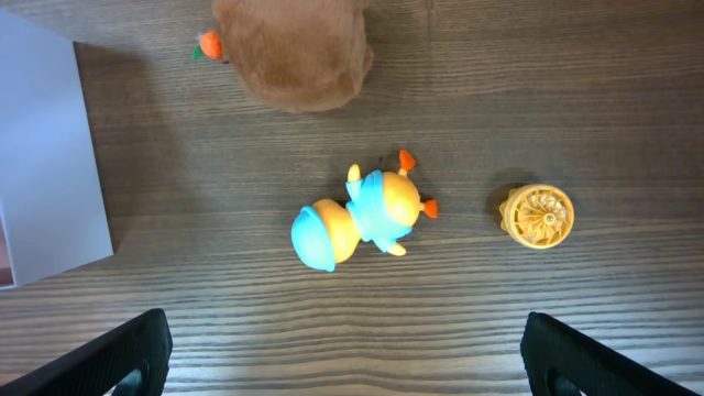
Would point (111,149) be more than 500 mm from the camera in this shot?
no
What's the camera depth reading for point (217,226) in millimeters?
310 mm
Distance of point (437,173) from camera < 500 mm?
yes
